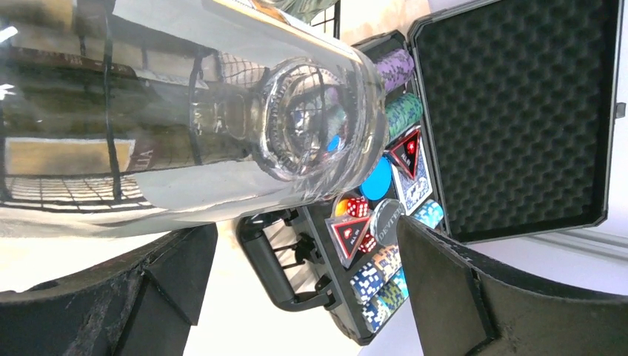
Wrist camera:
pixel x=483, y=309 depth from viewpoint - 8 centimeters
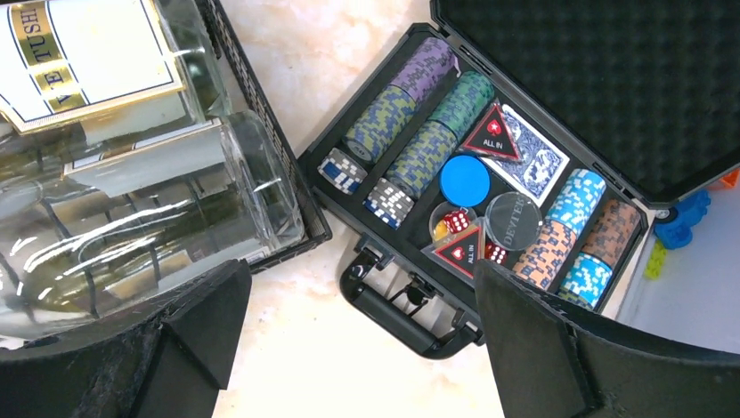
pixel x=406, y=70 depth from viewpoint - 36 centimeters
